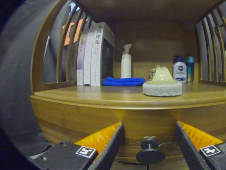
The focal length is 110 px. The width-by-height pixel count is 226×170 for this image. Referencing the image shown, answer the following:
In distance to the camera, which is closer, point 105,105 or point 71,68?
point 105,105

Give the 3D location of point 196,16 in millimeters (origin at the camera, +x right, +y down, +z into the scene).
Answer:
(343, -378, 280)

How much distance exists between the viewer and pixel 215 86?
0.21 meters

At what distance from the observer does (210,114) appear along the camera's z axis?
0.333 ft

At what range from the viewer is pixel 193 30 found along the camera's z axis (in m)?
0.36

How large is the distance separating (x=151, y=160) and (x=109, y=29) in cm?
49.2

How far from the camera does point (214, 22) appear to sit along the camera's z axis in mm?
184

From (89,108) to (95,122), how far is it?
0.03 m

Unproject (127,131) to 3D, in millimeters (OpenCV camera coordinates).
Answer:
(16, 77, 141)

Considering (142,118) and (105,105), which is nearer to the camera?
(142,118)

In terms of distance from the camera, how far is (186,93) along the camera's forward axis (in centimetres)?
17.0

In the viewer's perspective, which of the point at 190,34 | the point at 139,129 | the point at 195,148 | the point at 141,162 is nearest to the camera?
the point at 195,148

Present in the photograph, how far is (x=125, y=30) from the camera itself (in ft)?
1.56

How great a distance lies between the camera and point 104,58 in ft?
1.31

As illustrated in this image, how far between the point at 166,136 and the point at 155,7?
503mm

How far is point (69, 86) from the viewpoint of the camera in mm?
352

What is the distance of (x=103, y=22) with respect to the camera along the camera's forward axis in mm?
344

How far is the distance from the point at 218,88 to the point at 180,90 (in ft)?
0.55

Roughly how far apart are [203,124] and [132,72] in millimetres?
406

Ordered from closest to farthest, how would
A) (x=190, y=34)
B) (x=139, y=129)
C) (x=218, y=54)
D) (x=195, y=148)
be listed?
(x=195, y=148) → (x=139, y=129) → (x=218, y=54) → (x=190, y=34)

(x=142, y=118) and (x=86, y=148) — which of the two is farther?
(x=142, y=118)

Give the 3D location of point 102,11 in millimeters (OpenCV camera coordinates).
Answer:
(-90, -373, 376)
